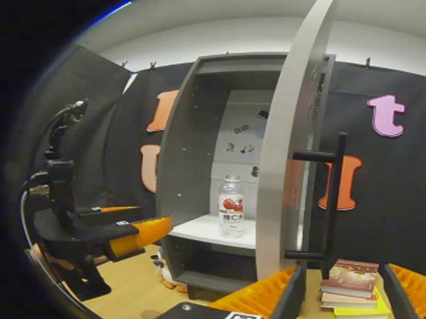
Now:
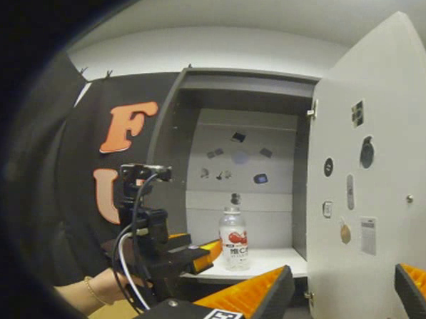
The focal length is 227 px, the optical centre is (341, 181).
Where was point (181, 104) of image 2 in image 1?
[200, 87]
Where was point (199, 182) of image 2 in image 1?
[225, 155]
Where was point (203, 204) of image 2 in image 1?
[227, 175]
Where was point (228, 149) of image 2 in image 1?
[253, 125]
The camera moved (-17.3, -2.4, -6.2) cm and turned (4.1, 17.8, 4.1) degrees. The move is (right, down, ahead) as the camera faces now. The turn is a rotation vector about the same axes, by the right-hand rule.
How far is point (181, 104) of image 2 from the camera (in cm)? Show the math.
Same point in image 1: (200, 87)
Lens distortion: too large to triangulate
Estimated depth ≈ 49.0 cm
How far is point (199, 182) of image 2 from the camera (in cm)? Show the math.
Same point in image 1: (225, 155)
Lens distortion: too large to triangulate
Estimated depth ≈ 67.7 cm
